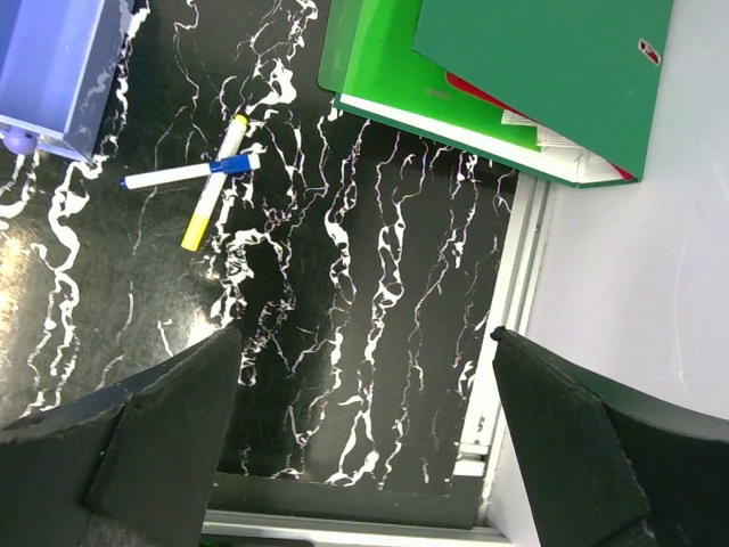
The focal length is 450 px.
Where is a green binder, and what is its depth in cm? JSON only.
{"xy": [575, 65], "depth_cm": 37.1}
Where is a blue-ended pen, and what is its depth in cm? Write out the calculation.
Pixel: (246, 162)
Edges: (121, 183), (259, 160)
Apparent span = sqrt((259 - 121)^2 + (183 - 160)^2) = 140 px
Actual span: about 11.3 cm
Distance from the camera = focal length * actual span / apparent span = 450 * 11.3 / 140 = 36.3 cm
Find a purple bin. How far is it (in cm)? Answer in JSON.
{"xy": [59, 45], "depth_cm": 34.4}
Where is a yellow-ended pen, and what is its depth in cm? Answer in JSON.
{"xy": [236, 130], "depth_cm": 38.4}
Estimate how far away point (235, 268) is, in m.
0.391
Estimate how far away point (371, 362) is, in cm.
43.1
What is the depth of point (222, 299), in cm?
38.9
